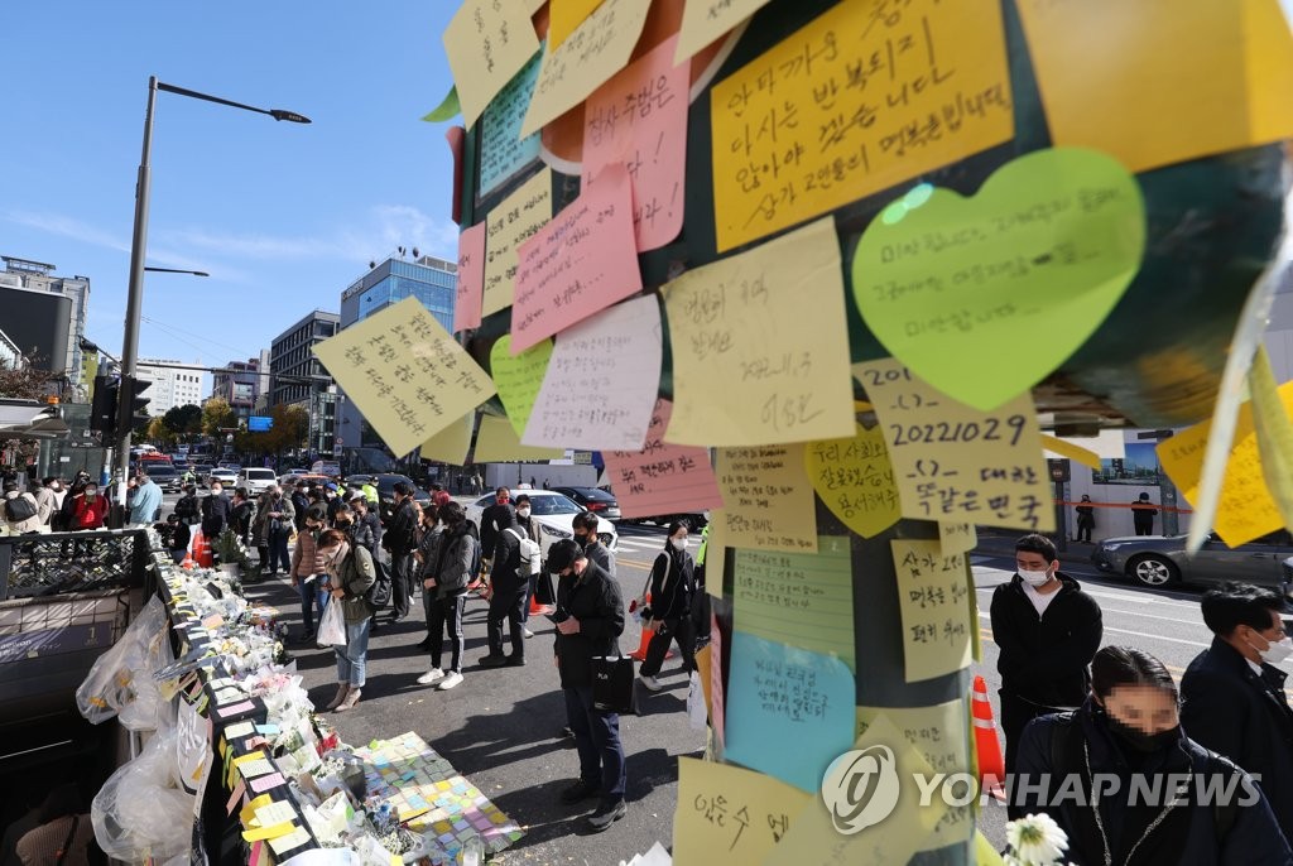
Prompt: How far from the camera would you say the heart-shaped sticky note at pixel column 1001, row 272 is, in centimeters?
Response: 17.2

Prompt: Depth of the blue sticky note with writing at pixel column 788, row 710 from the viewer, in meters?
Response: 0.315

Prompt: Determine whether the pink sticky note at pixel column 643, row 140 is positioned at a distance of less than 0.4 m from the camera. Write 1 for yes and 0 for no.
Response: 1

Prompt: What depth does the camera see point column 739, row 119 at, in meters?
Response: 0.238

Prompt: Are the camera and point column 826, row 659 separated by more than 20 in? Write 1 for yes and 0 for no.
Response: 0

